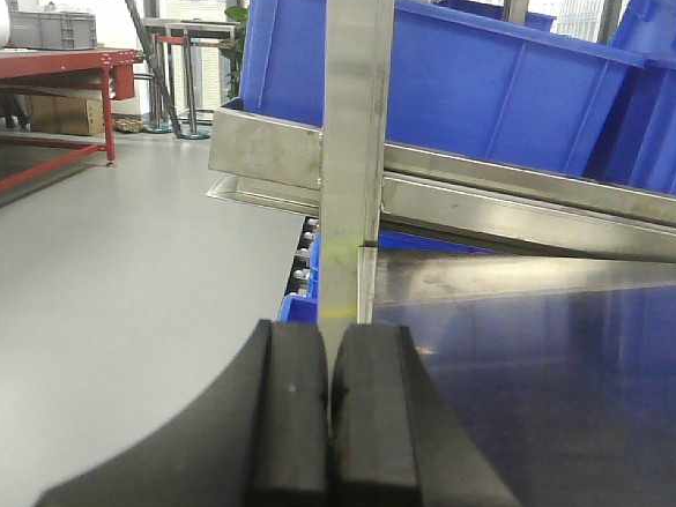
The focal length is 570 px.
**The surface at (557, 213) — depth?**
61.8 cm.

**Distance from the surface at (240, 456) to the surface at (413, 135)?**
66.5 cm.

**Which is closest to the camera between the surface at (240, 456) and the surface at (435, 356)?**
The surface at (240, 456).

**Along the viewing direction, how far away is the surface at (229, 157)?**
62.5 cm.

